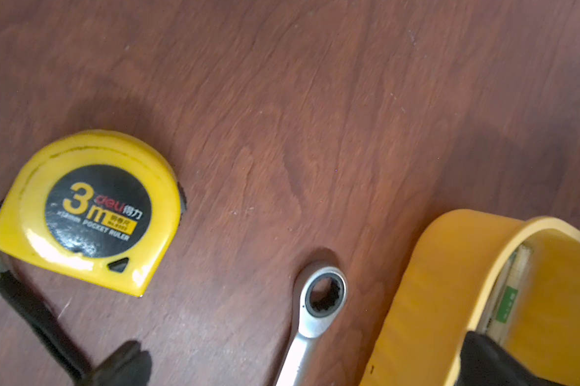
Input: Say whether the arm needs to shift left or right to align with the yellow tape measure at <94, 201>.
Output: left
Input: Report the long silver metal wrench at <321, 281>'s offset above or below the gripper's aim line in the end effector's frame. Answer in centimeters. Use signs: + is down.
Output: 6.8
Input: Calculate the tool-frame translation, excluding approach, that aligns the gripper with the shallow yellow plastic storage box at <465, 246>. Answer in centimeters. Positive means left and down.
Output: (-9.2, 4.5)
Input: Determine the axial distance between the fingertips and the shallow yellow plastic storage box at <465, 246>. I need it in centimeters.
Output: 9.0
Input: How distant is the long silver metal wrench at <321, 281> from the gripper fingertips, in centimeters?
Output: 10.9
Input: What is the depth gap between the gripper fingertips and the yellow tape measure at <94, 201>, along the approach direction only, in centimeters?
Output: 4.1
